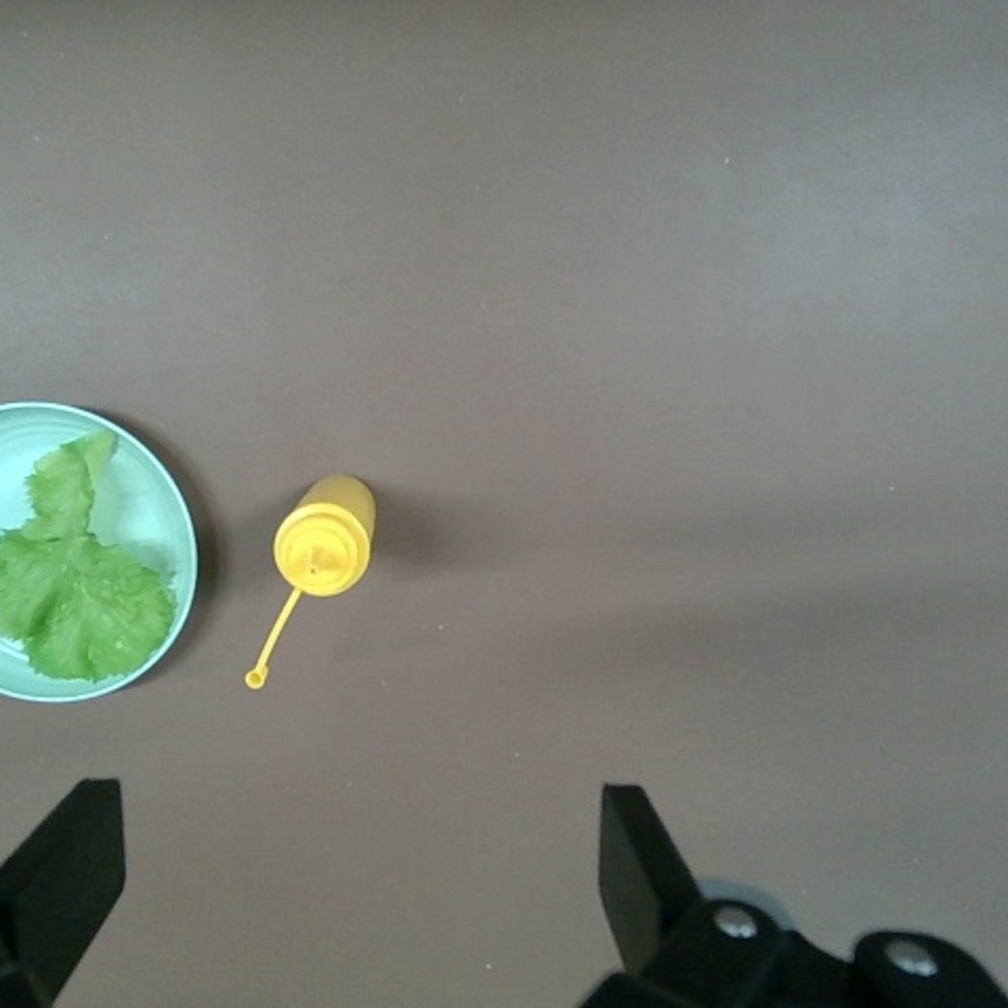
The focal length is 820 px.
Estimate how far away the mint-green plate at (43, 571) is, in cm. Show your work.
Physical size ≈ 19.9 cm
Endpoints: (43, 402), (43, 702)
Size in pixels = 702 - 402 = 300 px
Depth = focal length * physical size / size in pixels = 820 * 19.9 / 300 = 54.4 cm
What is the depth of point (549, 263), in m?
0.52
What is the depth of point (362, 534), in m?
0.41
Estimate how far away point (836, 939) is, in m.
0.60
